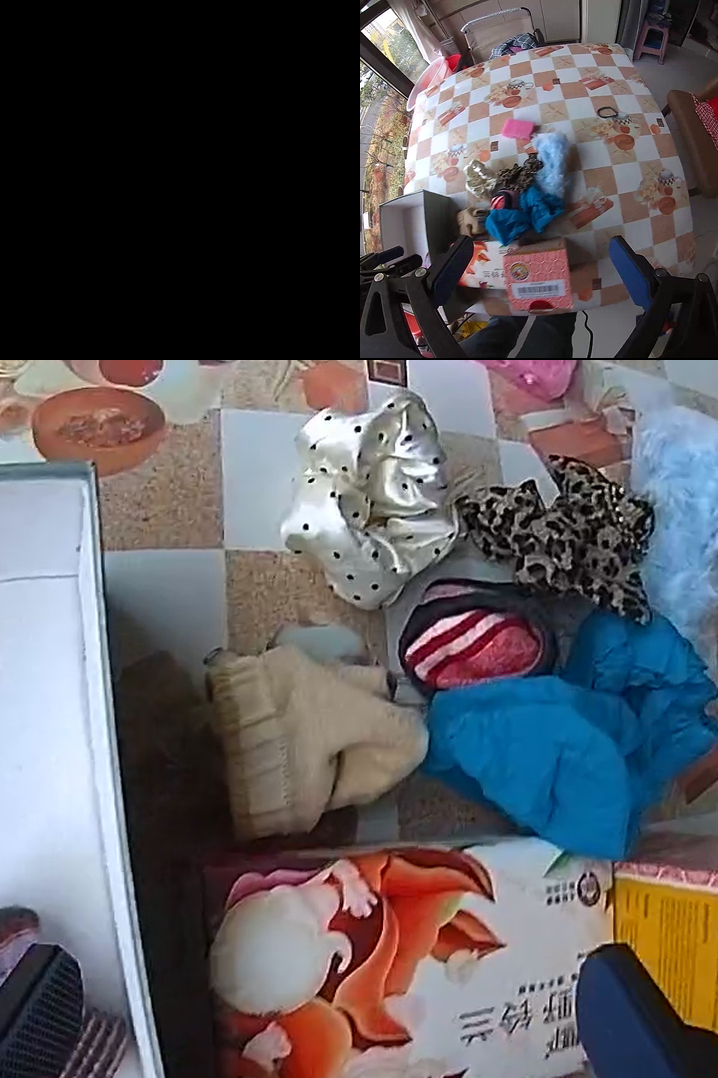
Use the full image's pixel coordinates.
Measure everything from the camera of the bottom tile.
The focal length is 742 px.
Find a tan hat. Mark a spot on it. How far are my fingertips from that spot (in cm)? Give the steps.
Where the fingertips would meet: at (325, 952), depth ≈ 13.1 cm
Tan hat: at (311, 739), depth ≈ 24.0 cm
Ahead = object depth − fingertip depth = 24.0 − 13.1 = 10.9 cm
Right of the fingertips ≈ -0.5 cm
Down from the fingertips ≈ -4.1 cm
Total distance = √(ahead² + right² + down²) = √(10.9² + (-0.5)² + (-4.1)²) = 11.7 cm
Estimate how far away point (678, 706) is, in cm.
27.9
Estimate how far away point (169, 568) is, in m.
0.272
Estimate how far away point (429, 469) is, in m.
0.250
